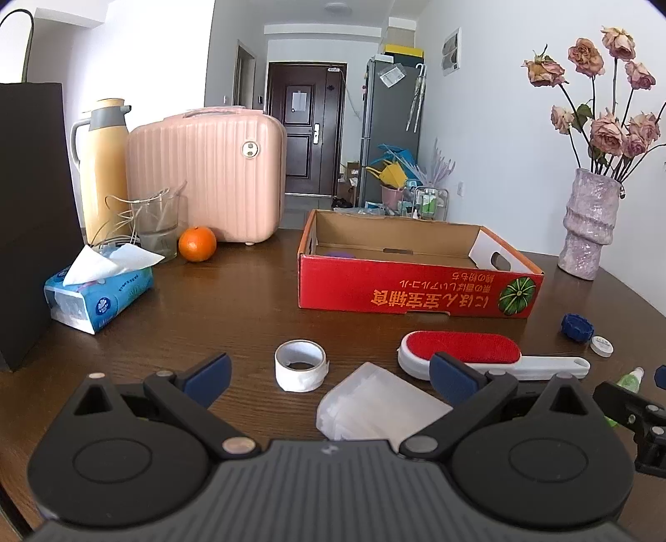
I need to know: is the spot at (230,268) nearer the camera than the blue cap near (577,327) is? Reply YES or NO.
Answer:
NO
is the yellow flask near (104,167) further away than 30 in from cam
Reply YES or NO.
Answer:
NO
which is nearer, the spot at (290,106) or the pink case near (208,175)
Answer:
the pink case near (208,175)
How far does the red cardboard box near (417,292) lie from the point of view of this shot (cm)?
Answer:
36.0 cm
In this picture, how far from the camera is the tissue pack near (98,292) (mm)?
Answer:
281 mm
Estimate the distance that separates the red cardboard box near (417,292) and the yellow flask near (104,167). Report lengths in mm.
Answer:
612 mm
